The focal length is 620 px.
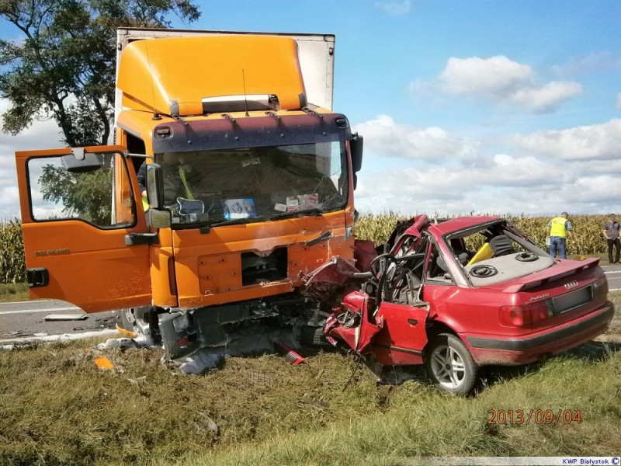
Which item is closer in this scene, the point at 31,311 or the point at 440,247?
the point at 440,247

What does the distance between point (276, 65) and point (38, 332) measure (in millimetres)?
6244

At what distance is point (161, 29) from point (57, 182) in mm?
3345

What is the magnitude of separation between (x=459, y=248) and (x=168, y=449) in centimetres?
368

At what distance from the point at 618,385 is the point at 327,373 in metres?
2.90

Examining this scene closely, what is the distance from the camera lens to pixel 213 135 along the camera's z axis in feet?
23.1

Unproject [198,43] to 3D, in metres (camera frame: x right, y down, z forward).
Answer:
(-1.47, -2.48, 8.17)

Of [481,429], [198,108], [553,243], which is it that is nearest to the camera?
[481,429]

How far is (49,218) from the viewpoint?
6.78 meters

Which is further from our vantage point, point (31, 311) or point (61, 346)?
point (31, 311)

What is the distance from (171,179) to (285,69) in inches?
90.2

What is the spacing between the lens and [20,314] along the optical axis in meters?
12.9

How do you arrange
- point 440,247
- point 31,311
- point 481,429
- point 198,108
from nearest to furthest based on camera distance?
1. point 481,429
2. point 440,247
3. point 198,108
4. point 31,311

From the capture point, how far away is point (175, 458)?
17.0ft

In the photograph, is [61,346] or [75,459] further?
[61,346]

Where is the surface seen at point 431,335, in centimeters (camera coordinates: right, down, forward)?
(117, 99, 605)

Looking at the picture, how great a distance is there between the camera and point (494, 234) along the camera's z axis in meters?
6.93

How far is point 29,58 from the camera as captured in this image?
23.2m

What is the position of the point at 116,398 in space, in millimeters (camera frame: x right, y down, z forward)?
(-1834, 1562, 5914)

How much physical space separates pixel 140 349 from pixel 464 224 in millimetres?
4011

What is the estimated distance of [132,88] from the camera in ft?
27.0

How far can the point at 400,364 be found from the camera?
634 cm

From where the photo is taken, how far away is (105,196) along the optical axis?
7488 millimetres
